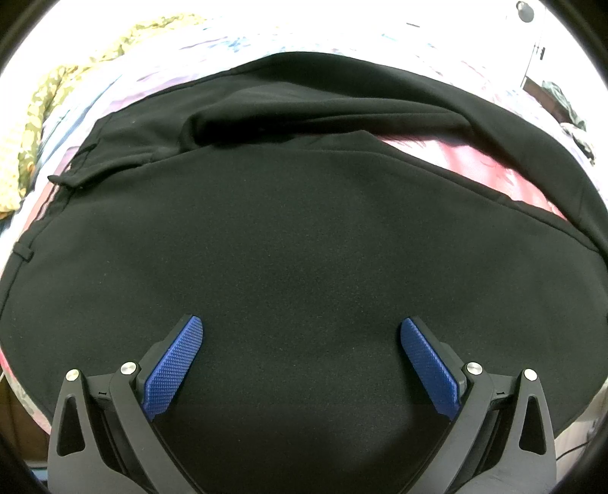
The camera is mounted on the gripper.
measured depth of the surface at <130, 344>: 3.6 in
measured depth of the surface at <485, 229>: 4.4 in
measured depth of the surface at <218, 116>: 5.8 in
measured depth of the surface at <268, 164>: 5.4 in
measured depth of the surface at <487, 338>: 3.4 in
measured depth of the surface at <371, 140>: 5.6 in
